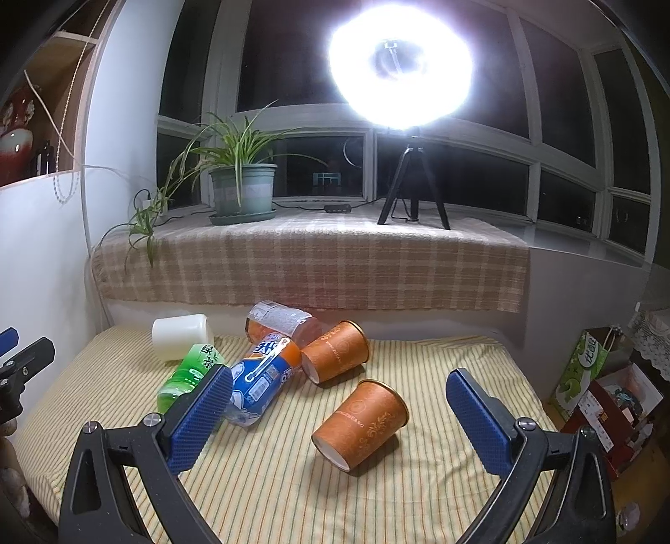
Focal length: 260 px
depth reading for the blue bottle = 28 cm.
depth at the surface at (211, 246) = 39 cm.
plaid-covered sill pixel = (309, 259)
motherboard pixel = Not visible.
white cup pixel = (181, 335)
